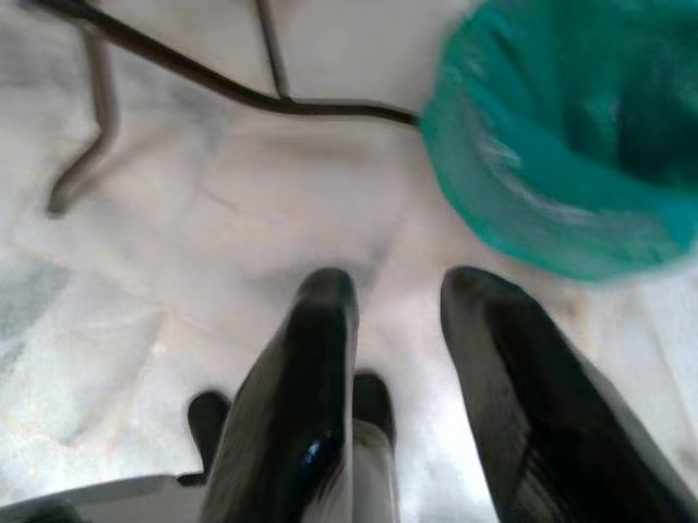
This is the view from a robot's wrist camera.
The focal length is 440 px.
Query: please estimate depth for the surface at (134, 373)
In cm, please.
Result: About 66.3 cm
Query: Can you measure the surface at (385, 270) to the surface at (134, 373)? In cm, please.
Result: About 41.0 cm
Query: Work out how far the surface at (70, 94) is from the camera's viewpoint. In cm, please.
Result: About 82.5 cm
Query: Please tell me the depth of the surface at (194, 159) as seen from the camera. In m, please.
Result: About 0.720 m
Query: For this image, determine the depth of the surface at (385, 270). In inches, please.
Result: About 25.7 in
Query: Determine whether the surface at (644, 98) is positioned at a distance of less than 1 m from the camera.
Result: Yes
